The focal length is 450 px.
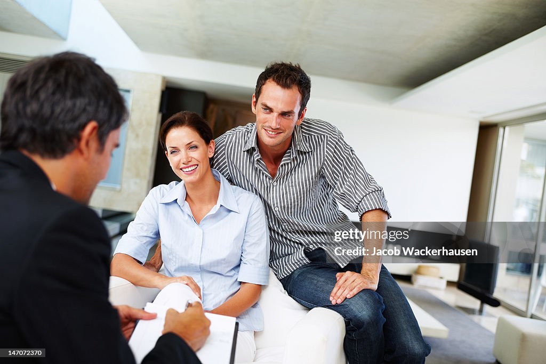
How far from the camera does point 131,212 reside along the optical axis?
7578mm

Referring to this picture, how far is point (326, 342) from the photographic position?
5.15 ft

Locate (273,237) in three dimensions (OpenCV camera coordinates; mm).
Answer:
(4, 286, 2297)

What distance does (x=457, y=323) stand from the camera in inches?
199

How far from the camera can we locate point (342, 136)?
2330 mm

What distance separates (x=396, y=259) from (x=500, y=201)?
6.13 ft

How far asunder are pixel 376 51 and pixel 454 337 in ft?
11.0

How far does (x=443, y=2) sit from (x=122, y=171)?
17.8 ft

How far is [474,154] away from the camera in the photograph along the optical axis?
7367mm

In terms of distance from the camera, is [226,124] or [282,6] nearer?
[282,6]

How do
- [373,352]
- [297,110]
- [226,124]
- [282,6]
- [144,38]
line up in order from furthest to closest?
1. [226,124]
2. [144,38]
3. [282,6]
4. [297,110]
5. [373,352]

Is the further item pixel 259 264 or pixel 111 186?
pixel 111 186

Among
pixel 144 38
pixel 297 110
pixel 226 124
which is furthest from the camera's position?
pixel 226 124

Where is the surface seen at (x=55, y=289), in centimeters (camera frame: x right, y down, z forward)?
(-35, 17, 73)

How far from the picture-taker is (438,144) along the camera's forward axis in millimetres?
7305

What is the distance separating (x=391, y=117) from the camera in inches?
290

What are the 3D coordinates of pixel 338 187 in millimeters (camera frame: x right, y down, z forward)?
(337, 30, 2297)

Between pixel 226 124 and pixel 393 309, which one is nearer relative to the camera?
pixel 393 309

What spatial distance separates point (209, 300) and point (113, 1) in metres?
4.24

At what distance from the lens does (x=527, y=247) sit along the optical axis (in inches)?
237

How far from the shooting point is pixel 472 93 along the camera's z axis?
557 centimetres

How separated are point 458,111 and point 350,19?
3115mm

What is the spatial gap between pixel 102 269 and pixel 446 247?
297 inches
